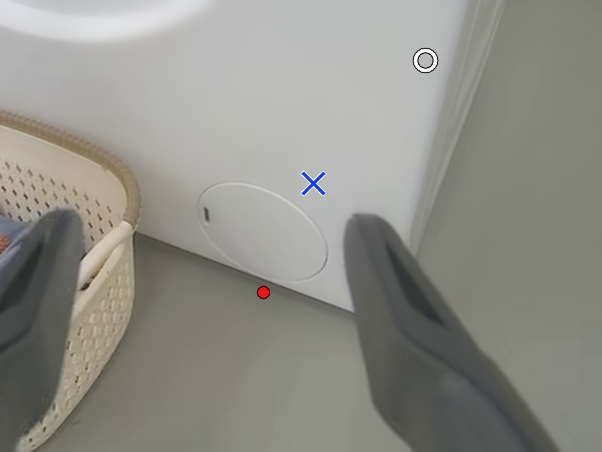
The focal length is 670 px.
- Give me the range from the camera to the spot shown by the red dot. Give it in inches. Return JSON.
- {"result_in": 23.0}
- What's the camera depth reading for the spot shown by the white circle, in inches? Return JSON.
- {"result_in": 14.0}
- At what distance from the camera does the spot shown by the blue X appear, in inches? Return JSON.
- {"result_in": 18.0}
